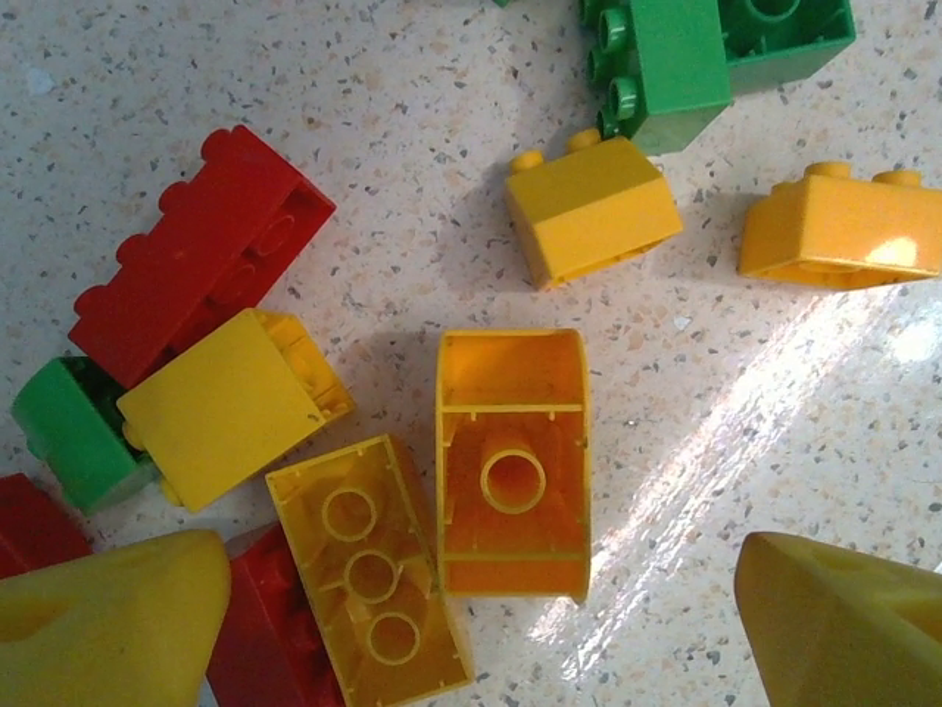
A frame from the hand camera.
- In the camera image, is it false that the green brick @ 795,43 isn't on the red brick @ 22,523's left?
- No
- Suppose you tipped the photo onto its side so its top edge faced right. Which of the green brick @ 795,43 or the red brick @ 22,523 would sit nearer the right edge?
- The green brick
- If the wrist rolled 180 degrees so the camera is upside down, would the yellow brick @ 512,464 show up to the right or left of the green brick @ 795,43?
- Right
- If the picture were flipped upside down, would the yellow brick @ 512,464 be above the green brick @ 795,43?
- Yes
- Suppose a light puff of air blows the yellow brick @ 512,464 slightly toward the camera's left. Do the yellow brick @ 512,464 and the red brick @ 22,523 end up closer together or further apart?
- Closer together
